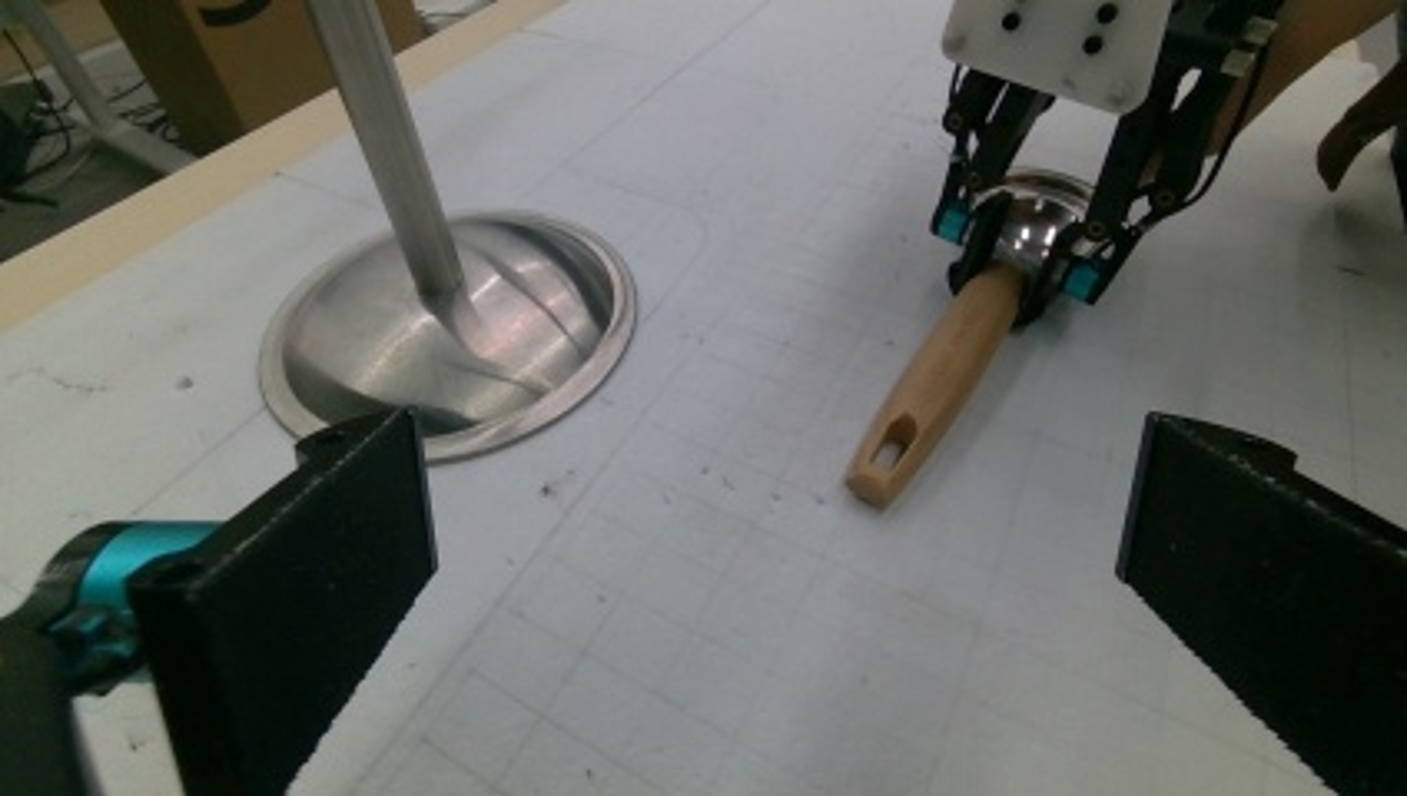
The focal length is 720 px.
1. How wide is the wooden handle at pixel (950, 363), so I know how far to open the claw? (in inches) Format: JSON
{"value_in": 0.9}
